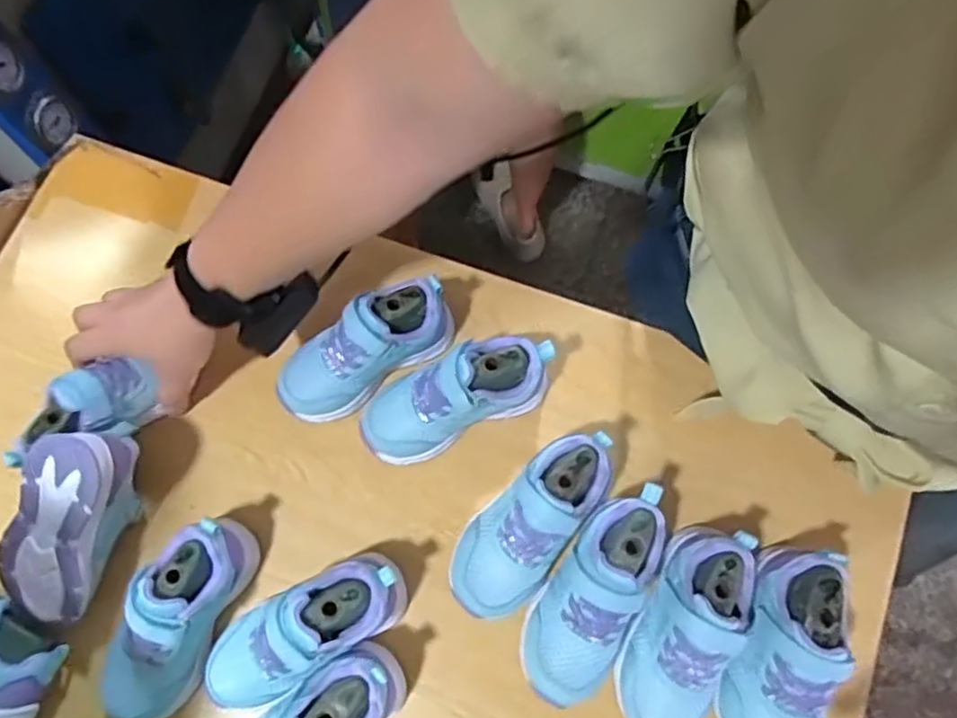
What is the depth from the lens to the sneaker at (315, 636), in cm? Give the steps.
Edges: (205, 691), (398, 568)
Actual size across the line of sight ≈ 16.3 cm
Size in the image = √((398 - 205)² + (691 - 568)²) = 229 px
Focal length ≈ 690 px
Depth = focal length × actual size / size in the image = 690 × 16.3 / 229 = 49.1 cm
